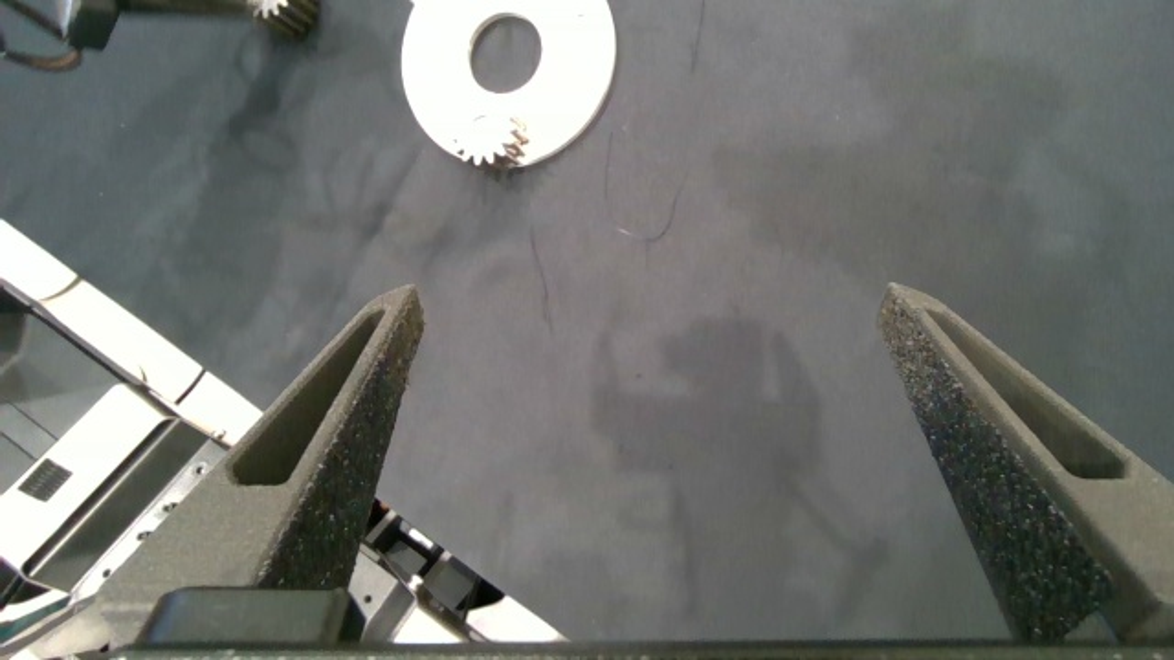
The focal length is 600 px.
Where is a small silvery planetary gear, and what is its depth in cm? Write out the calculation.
Location: (490, 143)
Opposite edges: (455, 139), (525, 144)
Span in pixels = √((525 - 455)² + (144 - 139)²) = 70 px
Actual span ≈ 4.3 cm
Distance from the camera = focal length · actual span / span in pixels = 600 · 4.3 / 70 = 36.9 cm
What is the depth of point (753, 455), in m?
0.348
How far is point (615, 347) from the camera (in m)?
0.364
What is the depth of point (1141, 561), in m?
0.066
